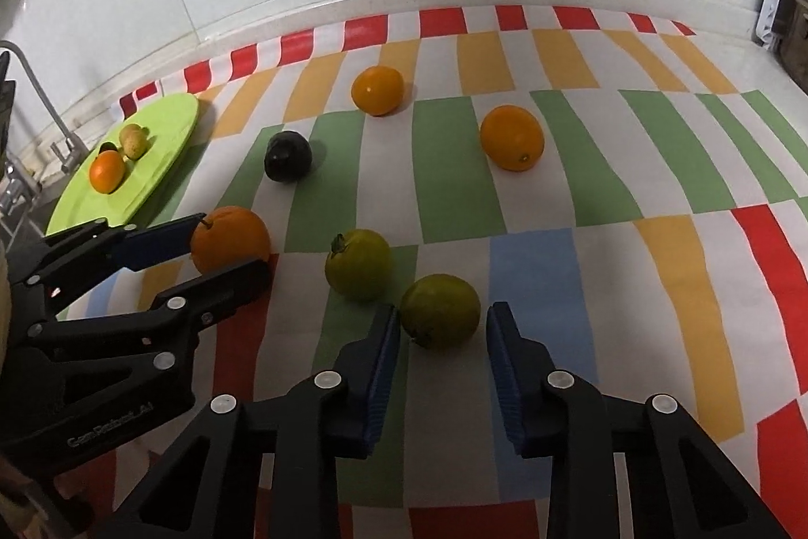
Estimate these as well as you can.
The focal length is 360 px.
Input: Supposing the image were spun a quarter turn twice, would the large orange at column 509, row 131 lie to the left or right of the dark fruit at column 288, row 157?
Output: left
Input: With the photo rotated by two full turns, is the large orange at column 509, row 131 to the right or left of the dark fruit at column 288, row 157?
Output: right
